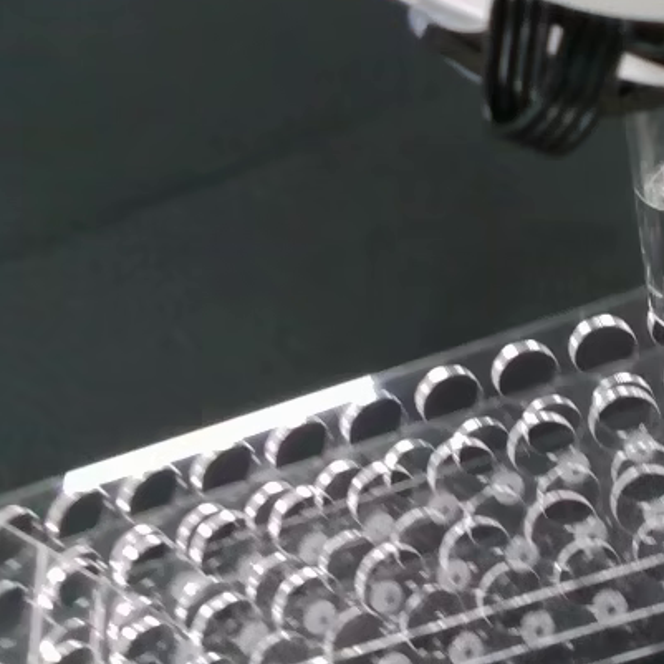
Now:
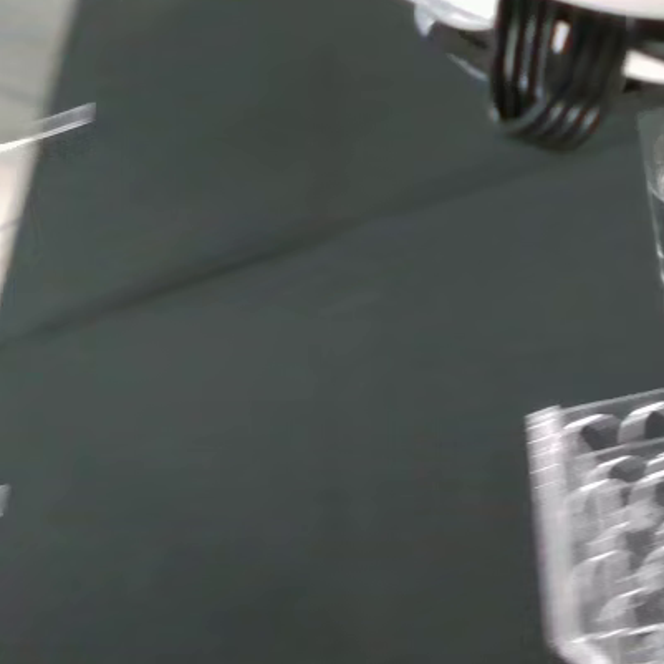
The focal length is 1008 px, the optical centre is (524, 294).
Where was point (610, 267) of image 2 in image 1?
[149, 330]
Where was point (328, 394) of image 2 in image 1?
out of view
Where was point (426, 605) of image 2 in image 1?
out of view
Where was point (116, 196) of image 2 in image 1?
out of view
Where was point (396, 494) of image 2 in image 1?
out of view
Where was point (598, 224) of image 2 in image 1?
[144, 284]
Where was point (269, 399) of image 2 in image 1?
out of view
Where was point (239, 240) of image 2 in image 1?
out of view
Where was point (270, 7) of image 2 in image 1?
out of view
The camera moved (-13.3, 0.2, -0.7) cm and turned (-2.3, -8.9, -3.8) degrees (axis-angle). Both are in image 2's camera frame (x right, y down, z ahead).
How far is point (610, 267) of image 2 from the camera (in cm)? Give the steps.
Match in image 1: (149, 330)
Lens distortion: small
Corrected for the turn = (149, 330) rotated by (2.3, 8.9, 3.8) degrees = (319, 270)
Disparity in x = 319 - 610 = -291 px
Pixels from centre = 319 - 524 = -205 px
Depth = (focal length * move right - pixels from centre * move ahead) / disparity = (1008 * (-13.3) - (-205) * (-0.7)) / (-291) = (-13406.4 - 143.5) / (-291) = -13549.9 / (-291) = 46.6 cm
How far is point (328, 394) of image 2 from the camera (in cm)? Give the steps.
Match in image 1: out of view, so can't triangulate
Estimated depth ~ 48.3 cm
